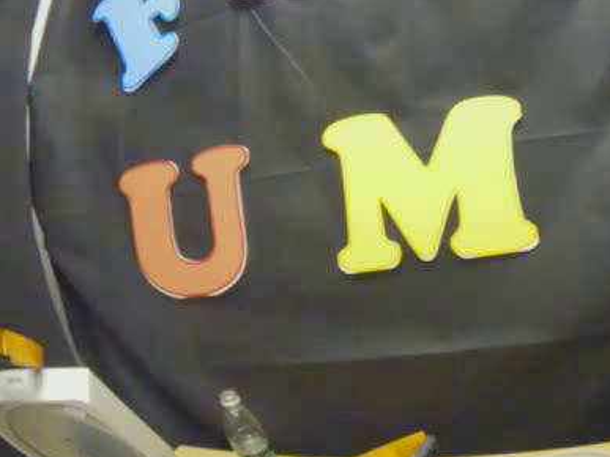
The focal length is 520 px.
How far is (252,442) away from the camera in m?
0.755

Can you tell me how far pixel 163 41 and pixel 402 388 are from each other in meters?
0.945

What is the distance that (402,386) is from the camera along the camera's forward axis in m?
0.885

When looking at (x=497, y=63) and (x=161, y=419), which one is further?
(x=161, y=419)

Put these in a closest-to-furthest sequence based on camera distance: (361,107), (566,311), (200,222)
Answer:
(566,311)
(361,107)
(200,222)

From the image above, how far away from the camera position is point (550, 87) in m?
0.787

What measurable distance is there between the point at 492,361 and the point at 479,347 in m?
0.037

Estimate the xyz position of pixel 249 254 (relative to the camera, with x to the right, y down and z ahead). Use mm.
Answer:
(-110, 54, 992)

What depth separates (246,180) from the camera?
0.989 meters

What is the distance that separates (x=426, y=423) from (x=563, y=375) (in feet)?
0.914

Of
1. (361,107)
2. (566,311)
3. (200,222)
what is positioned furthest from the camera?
(200,222)

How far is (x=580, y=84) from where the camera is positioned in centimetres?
76.3

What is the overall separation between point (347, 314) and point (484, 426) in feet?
1.129

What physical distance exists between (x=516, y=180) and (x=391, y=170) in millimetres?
224

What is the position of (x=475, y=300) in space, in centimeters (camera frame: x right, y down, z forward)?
(29.1, 14.2, 83.4)

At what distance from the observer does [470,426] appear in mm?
840

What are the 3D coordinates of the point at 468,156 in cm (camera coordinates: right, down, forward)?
(28.1, -14.4, 84.6)

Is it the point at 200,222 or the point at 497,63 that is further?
the point at 200,222

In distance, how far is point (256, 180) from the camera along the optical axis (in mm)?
986

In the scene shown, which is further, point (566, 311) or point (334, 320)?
point (334, 320)

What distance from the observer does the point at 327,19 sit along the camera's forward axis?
0.939 metres

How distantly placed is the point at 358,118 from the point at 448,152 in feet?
0.603

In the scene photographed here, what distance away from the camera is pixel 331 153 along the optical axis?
3.073 ft
